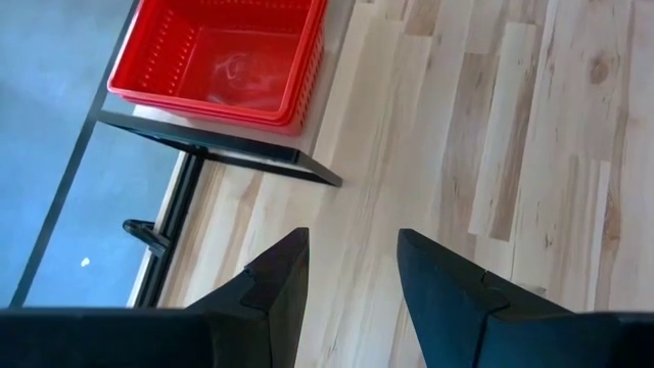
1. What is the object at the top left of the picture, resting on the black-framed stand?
It is a red plastic basket with small holes in its sides.
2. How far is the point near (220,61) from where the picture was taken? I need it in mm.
320 mm
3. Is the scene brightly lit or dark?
Brightly lit.
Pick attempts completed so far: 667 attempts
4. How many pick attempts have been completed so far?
667 pick attempts have been completed so far.
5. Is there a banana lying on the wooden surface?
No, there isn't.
